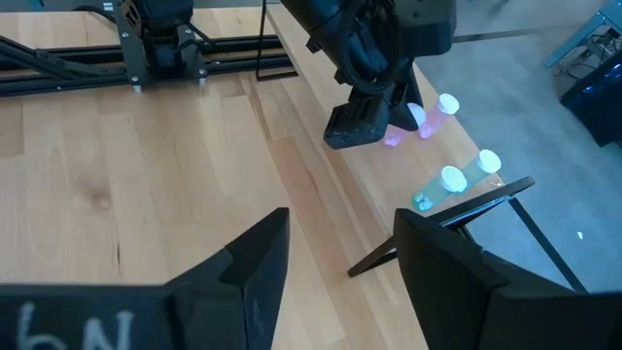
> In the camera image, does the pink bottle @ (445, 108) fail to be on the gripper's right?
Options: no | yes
no
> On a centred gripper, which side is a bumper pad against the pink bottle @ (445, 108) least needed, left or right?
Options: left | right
left
